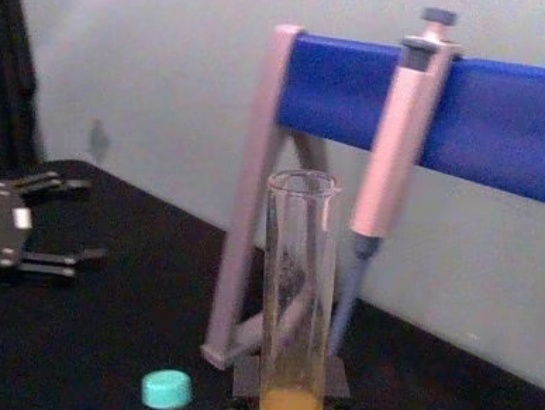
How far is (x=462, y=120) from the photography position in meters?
0.32

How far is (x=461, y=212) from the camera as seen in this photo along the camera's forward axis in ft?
1.54

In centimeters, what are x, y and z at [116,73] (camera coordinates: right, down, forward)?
(-22.2, -18.6, 78.0)

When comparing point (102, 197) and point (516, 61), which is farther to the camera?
point (102, 197)

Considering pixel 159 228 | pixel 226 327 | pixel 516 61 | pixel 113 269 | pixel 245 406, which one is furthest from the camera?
pixel 159 228

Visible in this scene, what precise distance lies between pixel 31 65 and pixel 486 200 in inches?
31.65

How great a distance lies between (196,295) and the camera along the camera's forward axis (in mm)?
563

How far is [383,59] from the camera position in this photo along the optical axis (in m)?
0.35

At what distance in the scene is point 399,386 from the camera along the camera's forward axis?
0.45 m

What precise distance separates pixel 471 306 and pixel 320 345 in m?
0.39

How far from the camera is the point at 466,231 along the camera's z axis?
0.47 meters

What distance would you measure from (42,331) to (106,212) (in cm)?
26.2

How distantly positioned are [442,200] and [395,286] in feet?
0.34

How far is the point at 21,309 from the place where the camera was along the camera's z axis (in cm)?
52.8

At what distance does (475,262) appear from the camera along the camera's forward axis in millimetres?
472

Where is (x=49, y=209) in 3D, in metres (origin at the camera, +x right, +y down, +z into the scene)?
(-0.298, 0.006, 0.737)

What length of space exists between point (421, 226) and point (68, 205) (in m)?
0.48

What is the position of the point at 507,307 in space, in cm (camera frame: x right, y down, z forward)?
(19.5, 8.5, 46.3)

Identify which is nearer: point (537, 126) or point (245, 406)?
point (245, 406)

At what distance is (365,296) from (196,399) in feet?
0.69

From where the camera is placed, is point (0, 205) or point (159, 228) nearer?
point (0, 205)

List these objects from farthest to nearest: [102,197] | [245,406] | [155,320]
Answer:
[102,197], [155,320], [245,406]

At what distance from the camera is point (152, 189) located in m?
0.80
